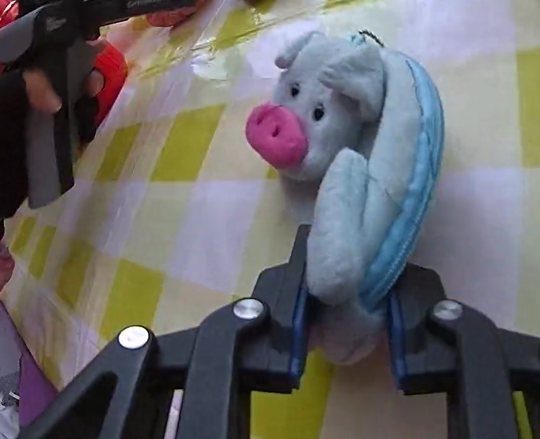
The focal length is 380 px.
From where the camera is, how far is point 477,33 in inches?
5.28

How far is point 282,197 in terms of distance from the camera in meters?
0.172

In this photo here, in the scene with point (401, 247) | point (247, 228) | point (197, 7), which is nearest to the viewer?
point (401, 247)

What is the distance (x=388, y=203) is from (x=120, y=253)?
0.689 ft

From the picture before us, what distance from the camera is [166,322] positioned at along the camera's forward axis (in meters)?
0.193

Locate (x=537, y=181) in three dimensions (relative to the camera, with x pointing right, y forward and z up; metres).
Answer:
(0.085, 0.102, 0.009)

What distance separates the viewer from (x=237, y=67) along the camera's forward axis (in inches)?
9.70

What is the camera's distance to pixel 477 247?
10.9 centimetres

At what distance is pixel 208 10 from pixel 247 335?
1.122ft

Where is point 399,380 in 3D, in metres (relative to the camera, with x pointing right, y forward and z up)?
(0.024, 0.070, -0.034)

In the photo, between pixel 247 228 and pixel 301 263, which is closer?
pixel 301 263

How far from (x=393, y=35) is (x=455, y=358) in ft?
0.513

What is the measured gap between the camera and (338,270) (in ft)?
0.272

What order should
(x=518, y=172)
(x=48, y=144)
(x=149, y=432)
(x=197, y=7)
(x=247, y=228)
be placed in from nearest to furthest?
(x=149, y=432) → (x=518, y=172) → (x=247, y=228) → (x=48, y=144) → (x=197, y=7)

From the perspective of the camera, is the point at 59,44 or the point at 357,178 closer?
the point at 357,178

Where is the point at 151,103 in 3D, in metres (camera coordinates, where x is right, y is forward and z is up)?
(-0.106, 0.315, 0.095)

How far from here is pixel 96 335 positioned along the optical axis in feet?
0.771

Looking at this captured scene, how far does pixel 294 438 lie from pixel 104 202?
24.0 cm

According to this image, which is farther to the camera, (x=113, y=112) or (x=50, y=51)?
(x=113, y=112)

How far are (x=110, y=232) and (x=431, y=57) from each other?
0.789 feet

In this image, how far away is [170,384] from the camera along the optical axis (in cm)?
7.8

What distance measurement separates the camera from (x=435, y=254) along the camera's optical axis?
11.8 centimetres

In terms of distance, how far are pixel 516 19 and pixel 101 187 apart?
1.059 ft
